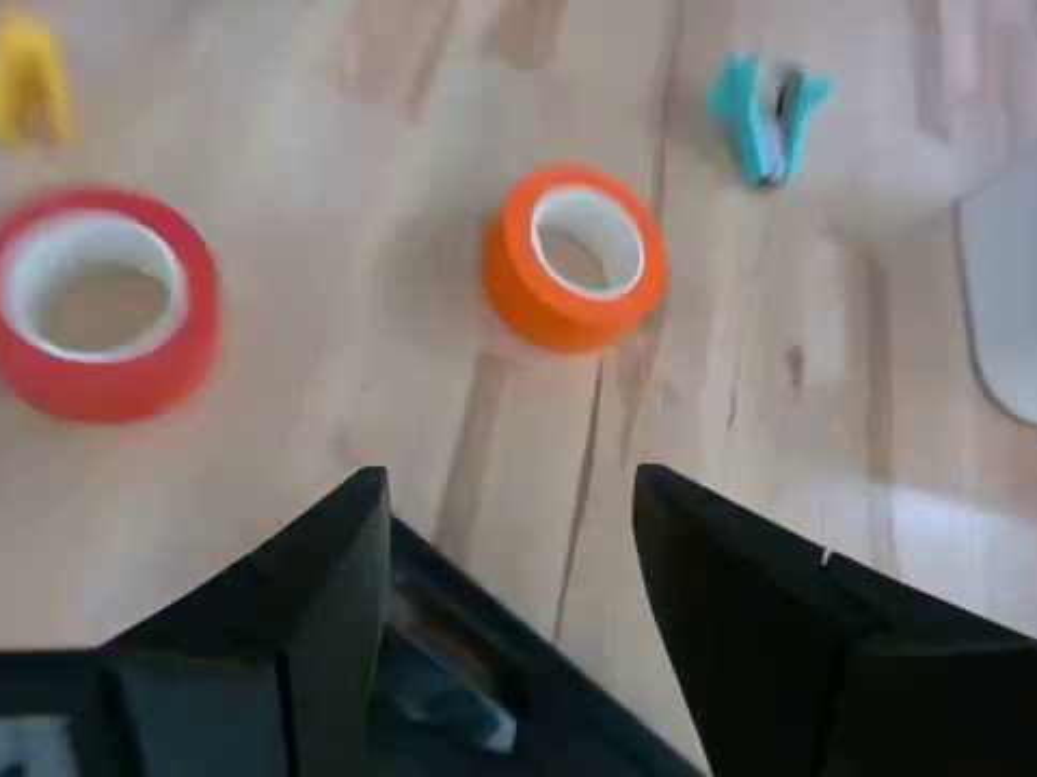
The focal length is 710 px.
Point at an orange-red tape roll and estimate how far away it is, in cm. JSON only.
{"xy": [78, 229], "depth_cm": 19.1}
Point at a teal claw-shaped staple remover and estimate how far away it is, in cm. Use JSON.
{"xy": [763, 100], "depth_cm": 30.4}
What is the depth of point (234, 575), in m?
0.07
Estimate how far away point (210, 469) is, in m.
0.20
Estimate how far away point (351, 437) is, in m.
0.21
